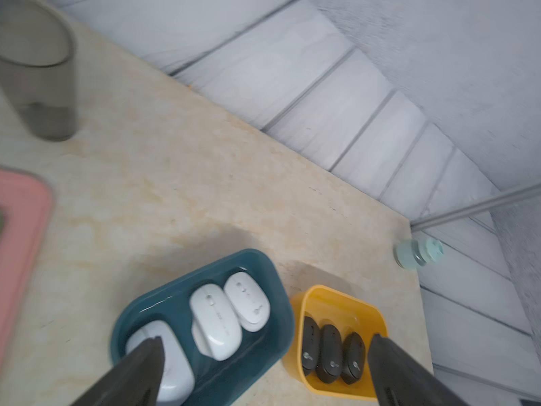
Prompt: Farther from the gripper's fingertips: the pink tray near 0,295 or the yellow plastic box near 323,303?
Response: The yellow plastic box.

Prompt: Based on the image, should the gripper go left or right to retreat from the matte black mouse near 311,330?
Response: Left.

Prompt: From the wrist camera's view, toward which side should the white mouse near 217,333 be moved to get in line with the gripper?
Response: Right.

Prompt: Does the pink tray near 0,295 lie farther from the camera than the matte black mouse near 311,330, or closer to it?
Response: Closer.

